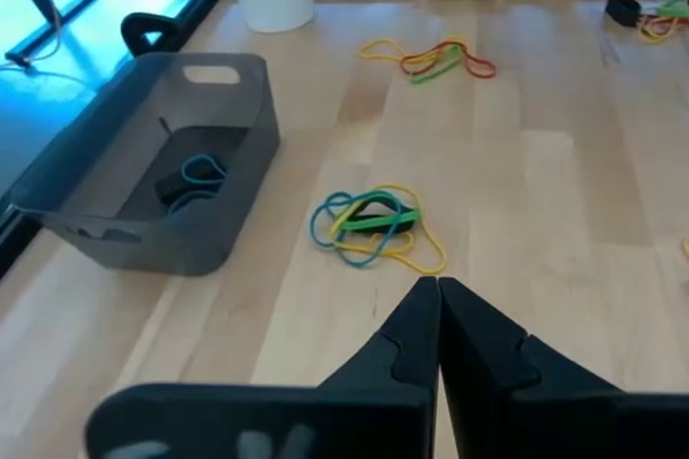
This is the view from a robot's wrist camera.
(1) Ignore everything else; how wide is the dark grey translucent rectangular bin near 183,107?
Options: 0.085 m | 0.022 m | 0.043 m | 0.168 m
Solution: 0.168 m
